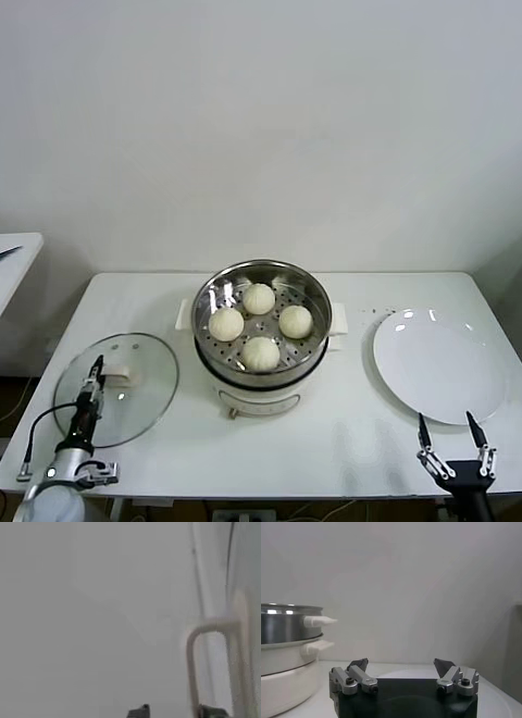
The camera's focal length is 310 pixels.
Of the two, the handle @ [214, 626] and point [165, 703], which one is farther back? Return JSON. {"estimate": "point [165, 703]"}
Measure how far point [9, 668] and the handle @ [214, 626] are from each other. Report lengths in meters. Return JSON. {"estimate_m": 0.489}
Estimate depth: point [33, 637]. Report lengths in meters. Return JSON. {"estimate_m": 0.600}
